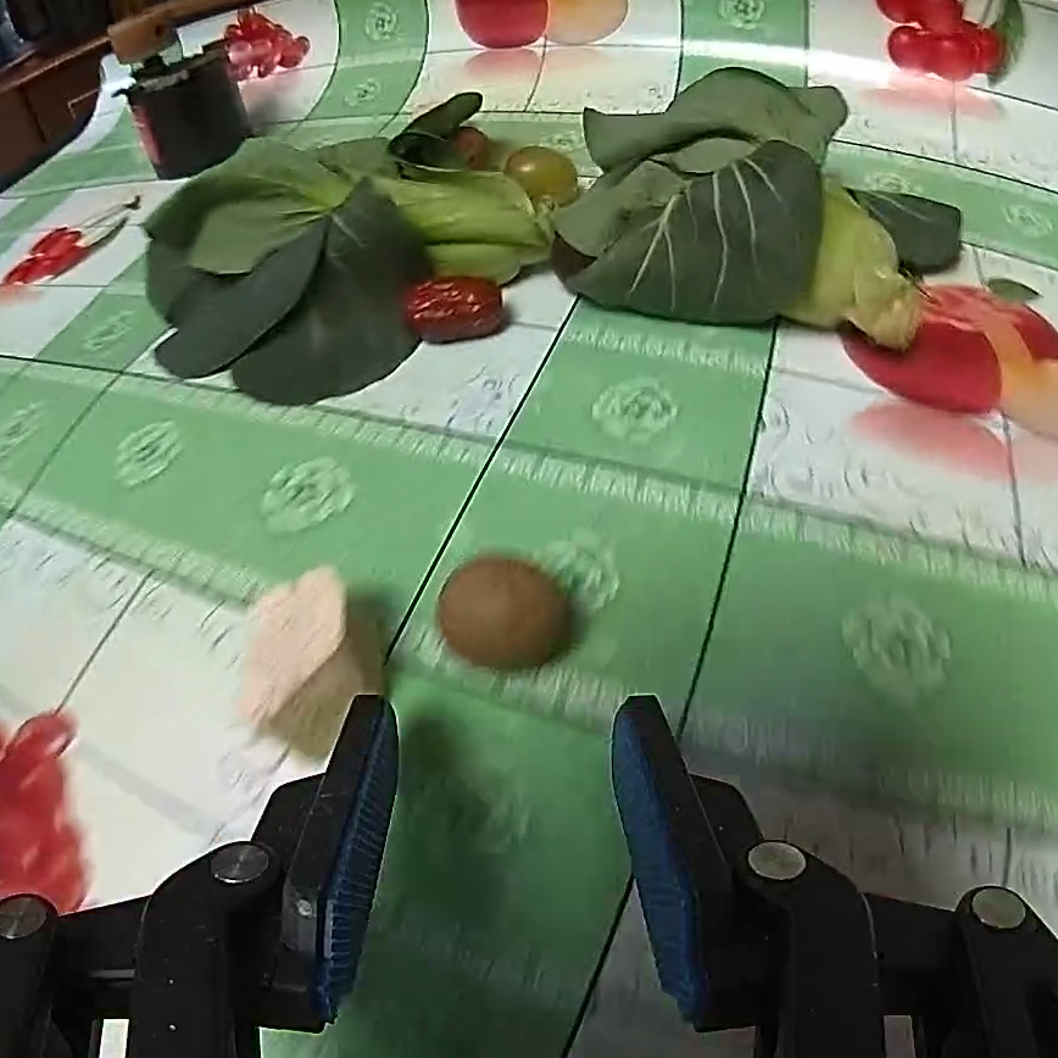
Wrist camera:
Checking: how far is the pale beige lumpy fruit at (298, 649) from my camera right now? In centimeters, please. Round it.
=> 13 centimeters
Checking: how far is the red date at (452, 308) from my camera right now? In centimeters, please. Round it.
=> 20 centimeters
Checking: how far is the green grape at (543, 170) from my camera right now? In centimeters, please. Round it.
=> 23 centimeters
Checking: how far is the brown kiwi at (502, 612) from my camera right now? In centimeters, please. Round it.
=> 13 centimeters
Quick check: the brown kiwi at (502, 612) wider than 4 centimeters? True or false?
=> false
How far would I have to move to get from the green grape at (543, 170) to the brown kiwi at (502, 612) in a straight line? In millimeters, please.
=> 170 millimeters
